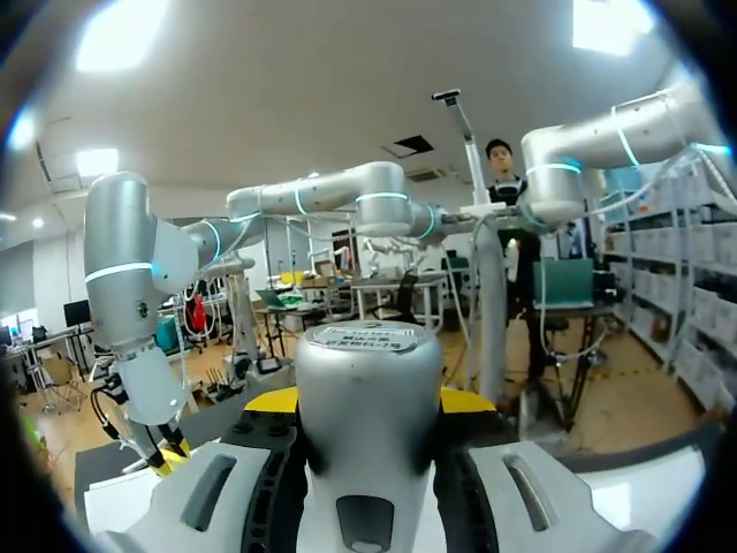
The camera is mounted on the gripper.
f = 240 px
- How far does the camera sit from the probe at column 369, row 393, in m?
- 0.06 m
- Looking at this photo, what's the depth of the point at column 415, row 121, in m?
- 2.31 m
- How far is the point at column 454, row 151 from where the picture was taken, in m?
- 3.12 m
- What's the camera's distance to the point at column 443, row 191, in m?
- 4.49 m
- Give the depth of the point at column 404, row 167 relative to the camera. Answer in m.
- 3.74 m
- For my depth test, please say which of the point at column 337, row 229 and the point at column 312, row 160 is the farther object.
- the point at column 337, row 229
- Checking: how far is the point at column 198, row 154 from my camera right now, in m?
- 2.08 m
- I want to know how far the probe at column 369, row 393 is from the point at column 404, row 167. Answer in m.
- 4.22 m
